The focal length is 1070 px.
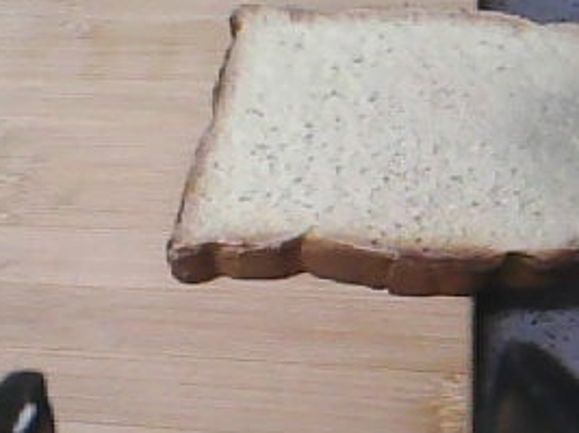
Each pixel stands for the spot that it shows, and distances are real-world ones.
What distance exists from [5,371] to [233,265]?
7.4cm

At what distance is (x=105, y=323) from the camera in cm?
32.4

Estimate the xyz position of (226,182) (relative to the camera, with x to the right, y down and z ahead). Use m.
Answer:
(-0.020, -0.010, 0.330)

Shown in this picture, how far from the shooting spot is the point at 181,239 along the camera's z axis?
318mm

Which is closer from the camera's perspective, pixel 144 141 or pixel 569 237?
pixel 569 237

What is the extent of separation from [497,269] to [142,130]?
135 mm

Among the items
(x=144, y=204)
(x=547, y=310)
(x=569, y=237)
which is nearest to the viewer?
(x=569, y=237)

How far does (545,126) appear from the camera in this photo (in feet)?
1.081

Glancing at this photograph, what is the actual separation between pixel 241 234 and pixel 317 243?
2.3 cm

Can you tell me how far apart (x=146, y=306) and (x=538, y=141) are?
5.10 inches

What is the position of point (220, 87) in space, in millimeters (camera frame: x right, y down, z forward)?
(-23, -43, 354)

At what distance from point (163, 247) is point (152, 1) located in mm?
119

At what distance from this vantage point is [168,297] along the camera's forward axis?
32.8cm

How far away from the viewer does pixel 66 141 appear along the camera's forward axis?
371 millimetres

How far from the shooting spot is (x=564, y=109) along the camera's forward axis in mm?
333

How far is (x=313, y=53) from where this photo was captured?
14.16 inches

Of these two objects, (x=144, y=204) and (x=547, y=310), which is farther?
(x=144, y=204)

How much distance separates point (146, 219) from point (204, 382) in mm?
64

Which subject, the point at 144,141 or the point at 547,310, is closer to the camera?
the point at 547,310

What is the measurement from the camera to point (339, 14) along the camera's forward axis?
0.369m

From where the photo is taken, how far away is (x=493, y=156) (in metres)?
0.325

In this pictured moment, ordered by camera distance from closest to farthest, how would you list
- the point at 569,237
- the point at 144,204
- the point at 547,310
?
1. the point at 569,237
2. the point at 547,310
3. the point at 144,204

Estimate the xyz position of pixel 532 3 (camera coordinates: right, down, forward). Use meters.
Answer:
(0.094, -0.082, 0.411)
